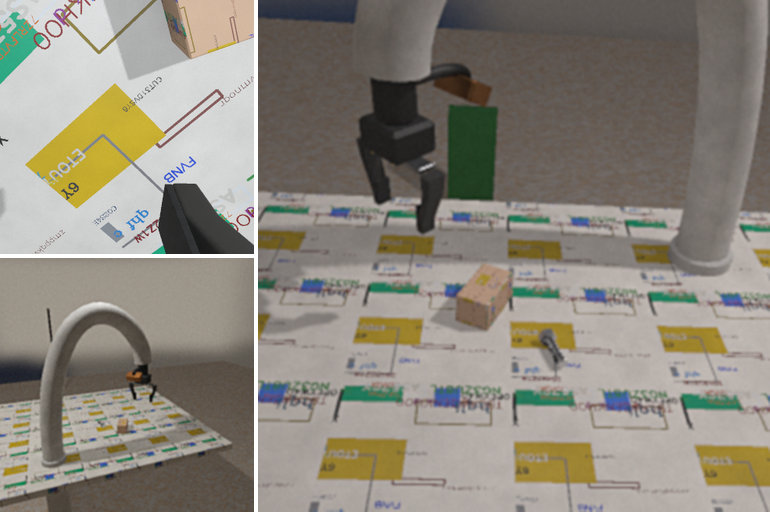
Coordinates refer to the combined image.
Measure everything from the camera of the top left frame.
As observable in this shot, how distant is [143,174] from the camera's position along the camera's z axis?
29.4 centimetres

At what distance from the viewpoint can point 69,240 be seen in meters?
0.31

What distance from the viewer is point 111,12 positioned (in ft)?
0.82

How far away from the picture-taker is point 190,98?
0.28 metres

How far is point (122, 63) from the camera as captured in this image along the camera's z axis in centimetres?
26.2

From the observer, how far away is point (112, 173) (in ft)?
0.95

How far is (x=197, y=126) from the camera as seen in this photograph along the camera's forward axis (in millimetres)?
285

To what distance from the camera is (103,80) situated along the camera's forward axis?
264mm

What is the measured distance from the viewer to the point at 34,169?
11.09 inches
